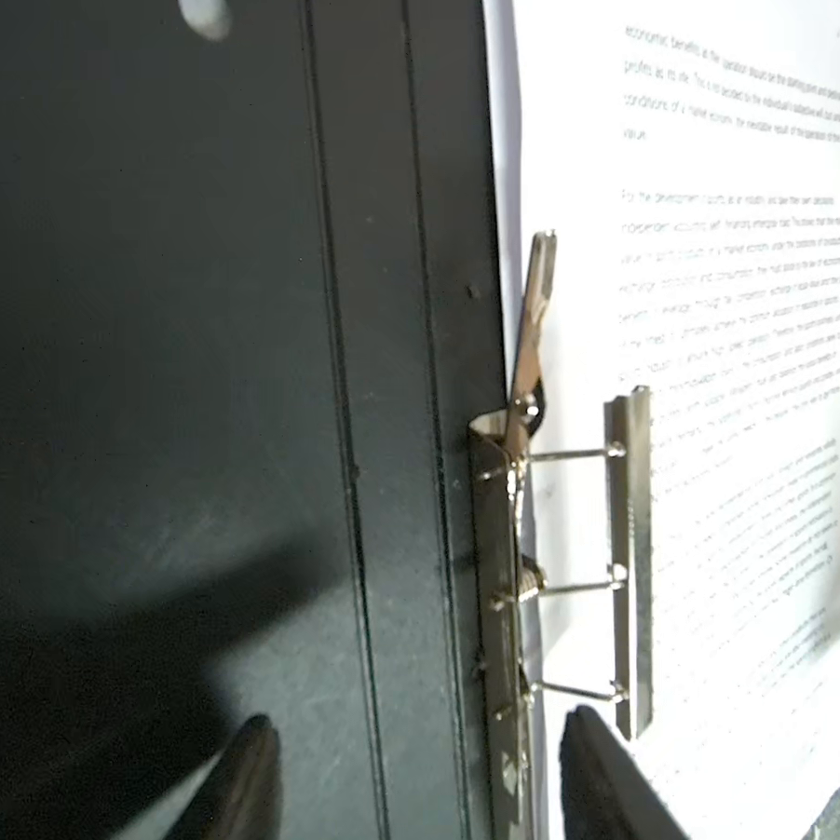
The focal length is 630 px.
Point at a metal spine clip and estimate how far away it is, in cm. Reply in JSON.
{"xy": [508, 574], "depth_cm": 12.5}
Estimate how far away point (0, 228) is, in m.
0.076
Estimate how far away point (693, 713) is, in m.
0.191
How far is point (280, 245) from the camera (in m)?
0.098
